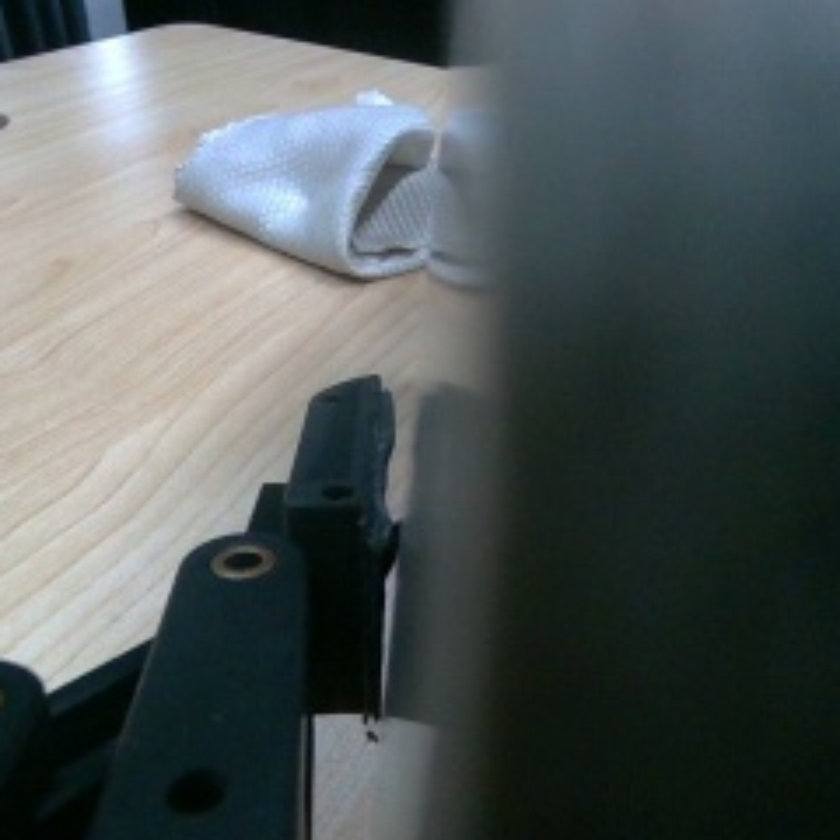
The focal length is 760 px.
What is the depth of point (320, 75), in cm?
47.1
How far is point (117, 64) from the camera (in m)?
0.481
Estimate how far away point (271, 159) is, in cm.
28.0
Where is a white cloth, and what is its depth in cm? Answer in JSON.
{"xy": [316, 180], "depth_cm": 27.2}
